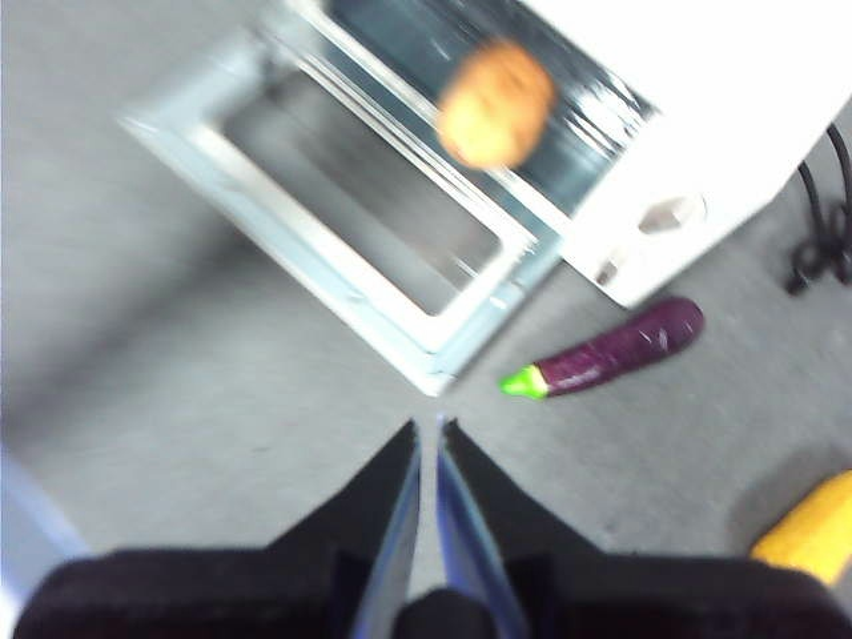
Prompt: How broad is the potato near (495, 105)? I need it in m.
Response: 0.068 m

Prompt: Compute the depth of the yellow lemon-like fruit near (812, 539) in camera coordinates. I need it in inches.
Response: 16.2 in

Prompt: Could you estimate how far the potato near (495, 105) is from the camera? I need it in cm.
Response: 37.6 cm

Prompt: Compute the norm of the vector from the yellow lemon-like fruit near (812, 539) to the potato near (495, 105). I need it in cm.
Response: 36.1 cm

